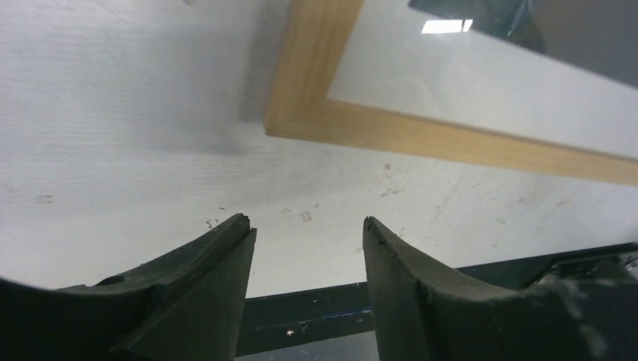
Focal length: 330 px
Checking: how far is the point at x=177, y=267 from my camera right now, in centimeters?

8.5 centimeters

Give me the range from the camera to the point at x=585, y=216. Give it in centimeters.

33.1 centimeters

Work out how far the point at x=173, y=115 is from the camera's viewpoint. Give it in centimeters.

14.6 centimeters

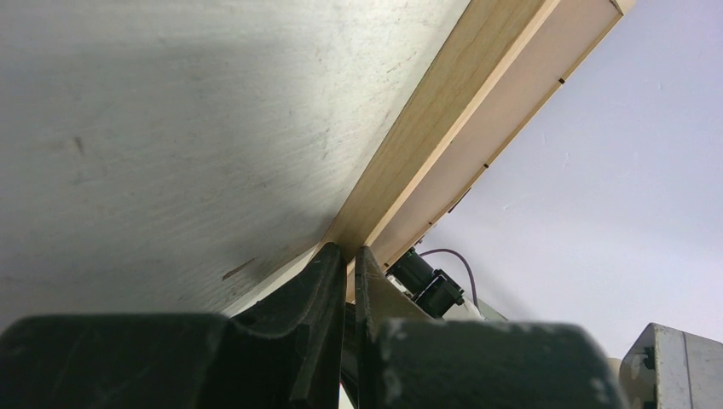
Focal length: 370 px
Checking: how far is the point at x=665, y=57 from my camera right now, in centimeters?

59.8 centimeters

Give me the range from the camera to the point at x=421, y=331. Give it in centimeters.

3.2 centimeters

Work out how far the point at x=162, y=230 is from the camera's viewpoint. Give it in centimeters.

6.5 centimeters

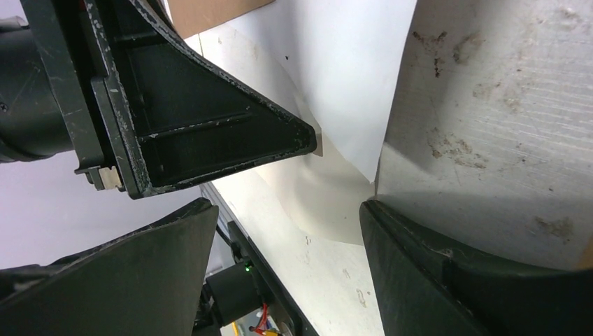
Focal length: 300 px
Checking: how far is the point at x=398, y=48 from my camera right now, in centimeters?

11.0 centimeters

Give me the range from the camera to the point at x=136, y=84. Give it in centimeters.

12.5 centimeters

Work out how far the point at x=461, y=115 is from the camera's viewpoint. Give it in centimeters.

9.7 centimeters

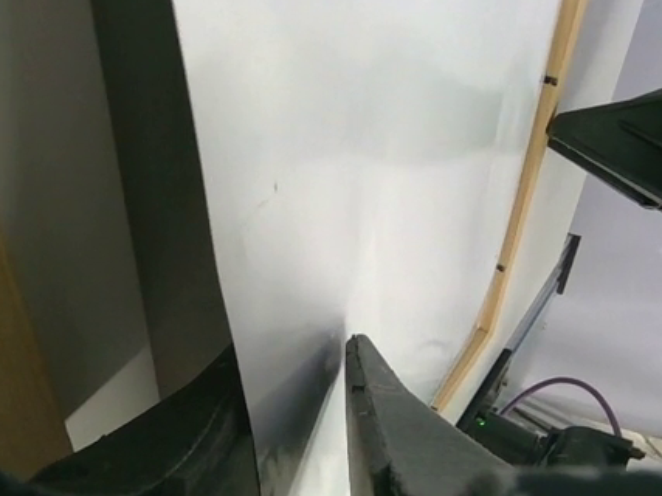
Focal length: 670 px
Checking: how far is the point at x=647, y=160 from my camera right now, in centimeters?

36.3 centimeters

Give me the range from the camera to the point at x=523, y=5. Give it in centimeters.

27.4 centimeters

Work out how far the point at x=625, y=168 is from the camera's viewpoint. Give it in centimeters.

36.7 centimeters

